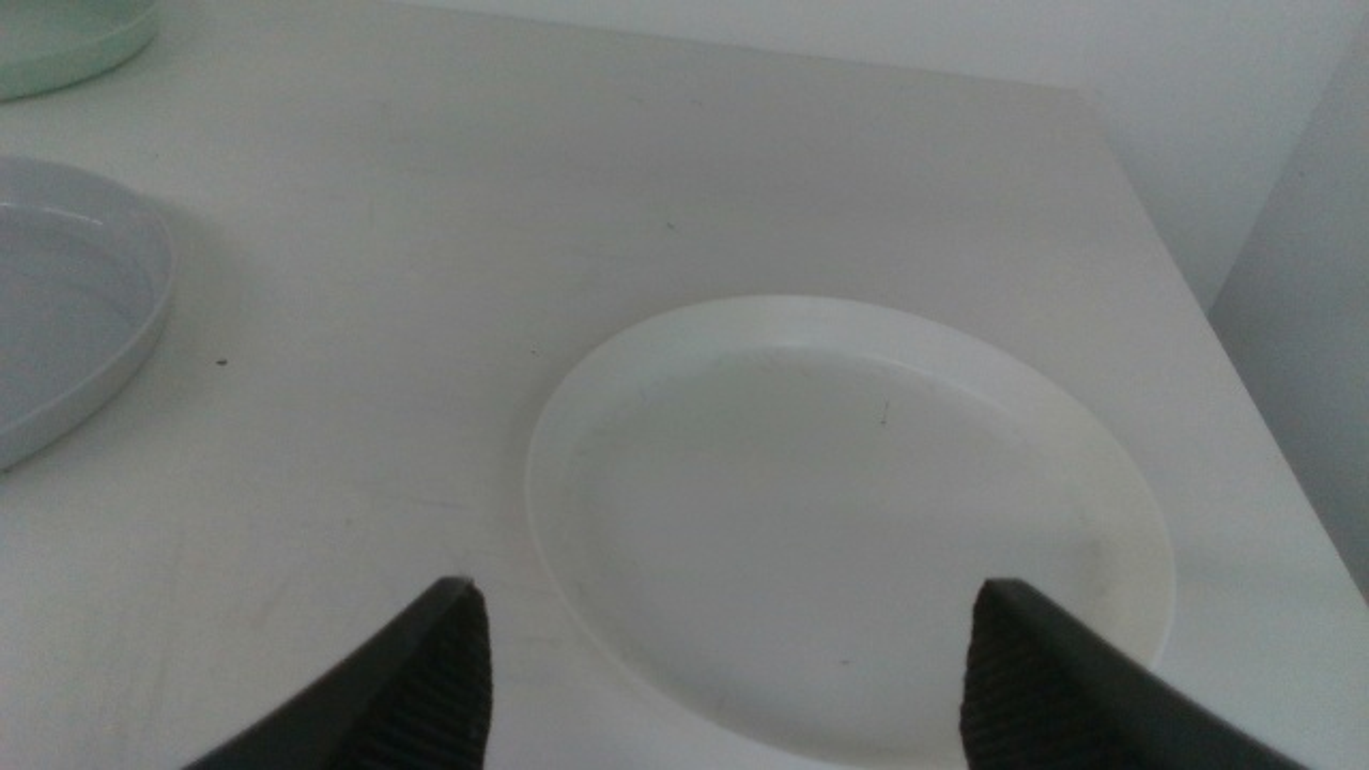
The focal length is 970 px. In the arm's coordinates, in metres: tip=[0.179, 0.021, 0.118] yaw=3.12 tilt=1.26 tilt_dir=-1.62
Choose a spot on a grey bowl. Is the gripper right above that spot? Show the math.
Grey bowl: at (54, 300)
Going straight down, the gripper lands: below the picture
Error right in the picture ≈ -0.223 m
Error up in the picture ≈ 0.215 m
Picture right, in the arm's axes = (cos(yaw), sin(yaw)) = (cos(3.12), sin(3.12)) = (-1.000, 0.022)
Picture up, in the arm's axes = (-sin(yaw), cos(yaw)) = (-0.022, -1.000)
Move = error right × picture right + error up × picture up = -0.223 × (-1.000, 0.022) + 0.215 × (-0.022, -1.000) = (0.218, -0.220) m
Goal = tip + move = (0.179, 0.021) + (0.218, -0.220) = (0.397, -0.199) m
Length of the move = √(0.218² + (-0.220)²) = 0.310 m
Lined up (within 0.02 m)? 0.310 ≥ 0.02, so no
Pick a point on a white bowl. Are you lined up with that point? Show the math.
White bowl: at (856, 514)
Going straight down, the gripper lands: below the picture
Error right in the picture ≈ 0.056 m
Error up in the picture ≈ 0.138 m
Picture right, in the arm's axes = (cos(yaw), sin(yaw)) = (cos(3.12), sin(3.12)) = (-1.000, 0.022)
Picture up, in the arm's axes = (-sin(yaw), cos(yaw)) = (-0.022, -1.000)
Move = error right × picture right + error up × picture up = 0.056 × (-1.000, 0.022) + 0.138 × (-0.022, -1.000) = (-0.059, -0.137) m
Goal = tip + move = (0.179, 0.021) + (-0.059, -0.137) = (0.120, -0.116) m
Length of the move = √((-0.059)² + (-0.137)²) = 0.149 m
Lined up (within 0.02 m)? 0.149 ≥ 0.02, so no
